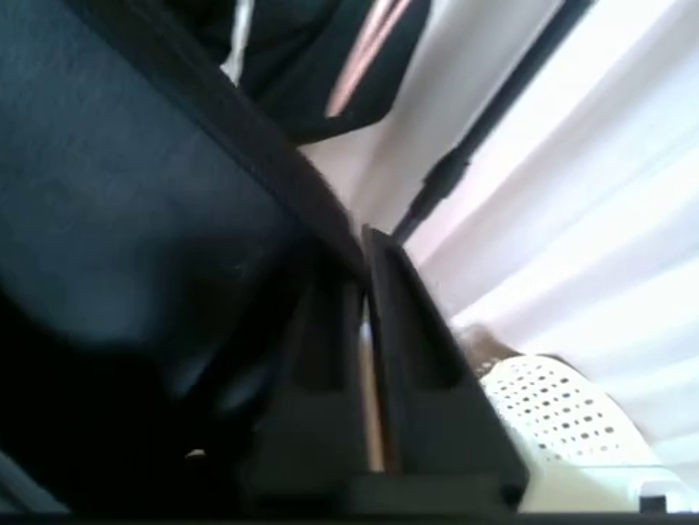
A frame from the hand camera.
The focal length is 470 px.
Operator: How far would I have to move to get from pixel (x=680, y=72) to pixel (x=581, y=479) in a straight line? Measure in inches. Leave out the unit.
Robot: 36.9
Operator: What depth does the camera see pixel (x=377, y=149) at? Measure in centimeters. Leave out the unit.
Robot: 85.4
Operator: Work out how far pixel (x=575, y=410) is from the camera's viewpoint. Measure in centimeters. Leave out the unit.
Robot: 115.2
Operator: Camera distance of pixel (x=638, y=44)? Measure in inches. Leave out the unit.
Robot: 23.2
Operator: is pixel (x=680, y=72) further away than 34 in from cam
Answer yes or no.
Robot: no
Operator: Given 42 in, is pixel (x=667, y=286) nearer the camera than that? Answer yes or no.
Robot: yes
